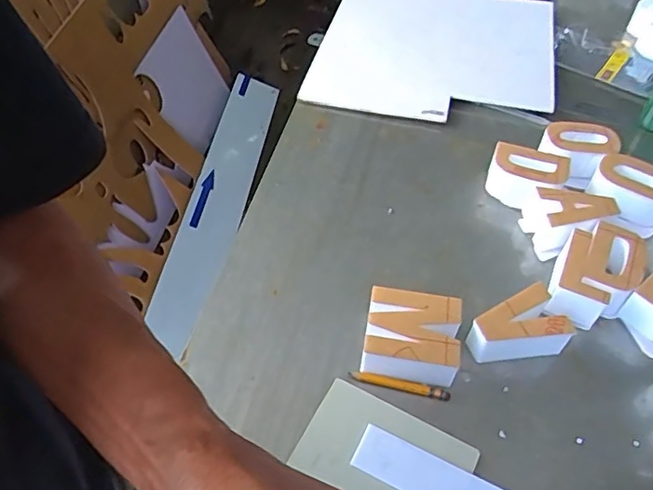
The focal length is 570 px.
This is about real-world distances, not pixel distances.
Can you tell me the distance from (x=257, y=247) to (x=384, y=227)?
0.145 meters

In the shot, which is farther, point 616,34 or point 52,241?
point 616,34

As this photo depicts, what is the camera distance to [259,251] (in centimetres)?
60.1

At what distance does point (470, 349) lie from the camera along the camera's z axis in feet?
1.729

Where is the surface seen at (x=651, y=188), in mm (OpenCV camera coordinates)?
(360, -62, 628)

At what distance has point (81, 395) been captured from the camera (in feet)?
0.898

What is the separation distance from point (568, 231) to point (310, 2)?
5.996ft

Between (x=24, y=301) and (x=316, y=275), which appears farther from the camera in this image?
(x=316, y=275)

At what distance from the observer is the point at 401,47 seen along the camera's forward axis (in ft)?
3.291

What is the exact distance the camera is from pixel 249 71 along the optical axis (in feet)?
6.408

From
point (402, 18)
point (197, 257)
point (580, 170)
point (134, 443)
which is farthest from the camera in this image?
point (197, 257)

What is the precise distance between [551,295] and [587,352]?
76 mm

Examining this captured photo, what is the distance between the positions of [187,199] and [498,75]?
0.971m

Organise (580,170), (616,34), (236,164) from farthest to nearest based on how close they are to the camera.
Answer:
(236,164) > (616,34) > (580,170)

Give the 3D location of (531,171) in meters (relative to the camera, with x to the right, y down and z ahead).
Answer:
(0.228, -0.081, 0.631)

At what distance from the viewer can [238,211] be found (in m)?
1.628

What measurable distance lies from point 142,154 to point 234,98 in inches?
16.81

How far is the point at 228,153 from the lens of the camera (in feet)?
5.664

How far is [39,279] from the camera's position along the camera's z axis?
30.4 cm

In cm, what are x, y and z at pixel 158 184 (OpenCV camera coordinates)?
(-45.7, -16.4, 154.4)

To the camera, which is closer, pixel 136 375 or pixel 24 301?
pixel 136 375

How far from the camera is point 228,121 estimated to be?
180.7 centimetres

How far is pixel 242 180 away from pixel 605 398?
134.3 cm
